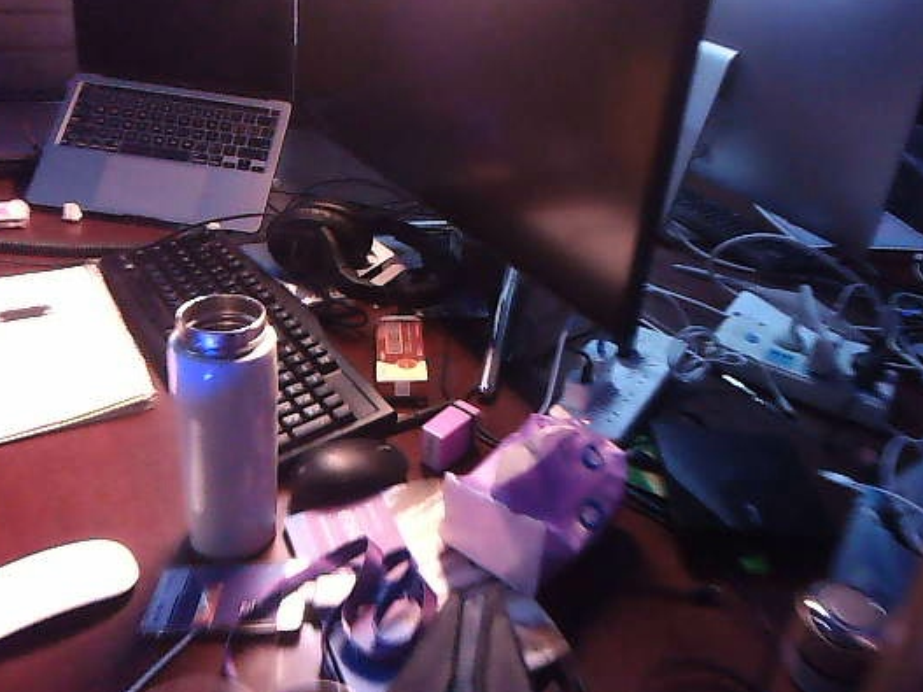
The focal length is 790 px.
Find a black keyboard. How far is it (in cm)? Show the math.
Pixel: (114, 118)
Opposite edges: (73, 112), (272, 141)
Apparent span = √((272 - 73)² + (141 - 112)²) = 201 px
Physical span ≈ 27.0 cm
Distance from the camera = focal length · physical span / apparent span = 790 · 27.0 / 201 = 106.1 cm
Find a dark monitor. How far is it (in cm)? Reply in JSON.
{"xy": [500, 30], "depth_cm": 74.7}
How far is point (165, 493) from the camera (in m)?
0.652
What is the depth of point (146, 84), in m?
1.128
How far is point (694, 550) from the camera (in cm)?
66.6
